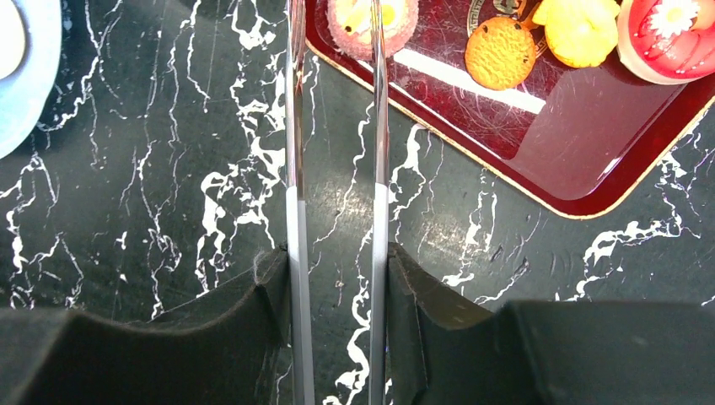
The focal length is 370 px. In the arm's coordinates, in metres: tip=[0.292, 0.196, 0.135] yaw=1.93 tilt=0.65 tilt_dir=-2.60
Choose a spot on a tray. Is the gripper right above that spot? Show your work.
Tray: pixel (572, 134)
Where the gripper would land: (368, 191)
Offset right in the picture ~ 0.134 m
Offset up in the picture ~ 0.041 m
Picture right, in the arm's axes = (cos(yaw), sin(yaw)) = (cos(1.93), sin(1.93)) = (-0.352, 0.936)
Picture up, in the arm's axes = (-sin(yaw), cos(yaw)) = (-0.936, -0.352)
Move = offset right * picture right + offset up * picture up = 0.134 * (-0.352, 0.936) + 0.041 * (-0.936, -0.352) = (-0.086, 0.111) m
Target = tip + move = (0.292, 0.196) + (-0.086, 0.111) = (0.206, 0.307) m
Length of the move = sqrt((-0.086)**2 + 0.111**2) = 0.140 m
Lined up (within 0.02 m)? 0.140 >= 0.02, so no
